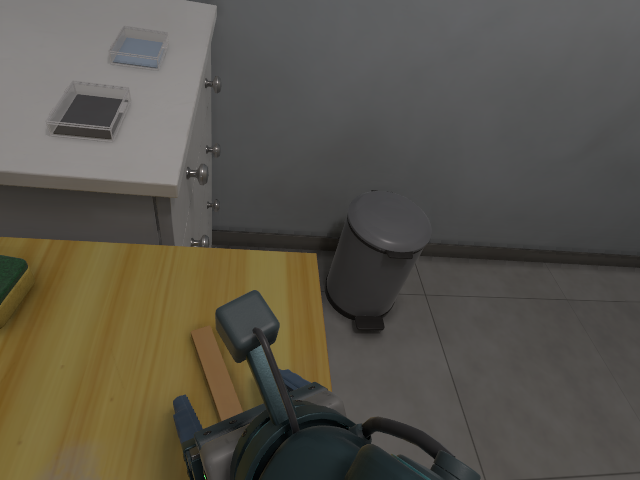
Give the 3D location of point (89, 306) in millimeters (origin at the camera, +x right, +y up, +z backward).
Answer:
(-233, -67, -413)

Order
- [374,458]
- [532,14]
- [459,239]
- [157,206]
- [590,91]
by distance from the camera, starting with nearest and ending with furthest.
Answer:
[374,458] → [157,206] → [532,14] → [590,91] → [459,239]

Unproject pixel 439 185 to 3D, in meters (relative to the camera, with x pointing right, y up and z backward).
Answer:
(0.399, 0.182, -1.368)

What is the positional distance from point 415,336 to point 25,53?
3.992 ft

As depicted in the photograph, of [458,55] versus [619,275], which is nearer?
[458,55]

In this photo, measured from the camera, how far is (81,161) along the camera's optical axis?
18.44 inches

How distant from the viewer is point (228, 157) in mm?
1209

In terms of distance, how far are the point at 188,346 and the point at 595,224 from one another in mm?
1699

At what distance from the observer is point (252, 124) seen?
113.7cm

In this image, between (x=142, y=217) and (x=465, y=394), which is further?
(x=465, y=394)

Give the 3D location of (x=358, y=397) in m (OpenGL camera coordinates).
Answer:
(0.111, -0.452, -1.175)

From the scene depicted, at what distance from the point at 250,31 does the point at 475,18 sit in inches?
21.23

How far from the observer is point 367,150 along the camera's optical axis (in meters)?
1.24

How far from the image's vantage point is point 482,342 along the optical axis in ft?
4.56

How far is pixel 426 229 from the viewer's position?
115.9cm

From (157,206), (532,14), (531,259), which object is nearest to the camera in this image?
(157,206)

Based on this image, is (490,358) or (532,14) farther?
(490,358)

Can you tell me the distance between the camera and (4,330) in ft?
1.25

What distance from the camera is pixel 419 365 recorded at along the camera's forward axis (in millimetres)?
1283

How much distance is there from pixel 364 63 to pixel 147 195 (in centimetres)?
75.6

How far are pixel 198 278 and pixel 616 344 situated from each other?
5.357ft

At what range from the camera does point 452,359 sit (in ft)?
4.33

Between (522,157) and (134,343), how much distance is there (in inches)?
50.75
